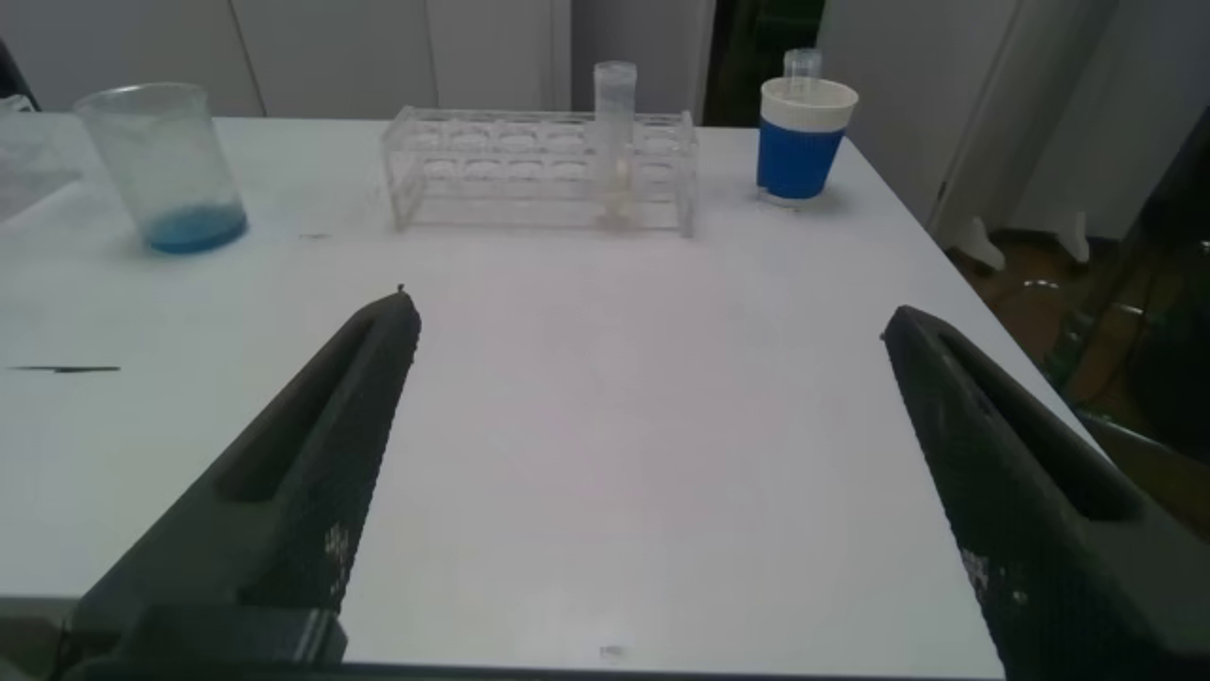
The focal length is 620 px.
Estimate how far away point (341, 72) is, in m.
1.346
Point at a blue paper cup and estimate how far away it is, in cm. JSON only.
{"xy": [804, 122], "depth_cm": 48.7}
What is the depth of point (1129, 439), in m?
1.214
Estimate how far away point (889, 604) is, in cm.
25.8
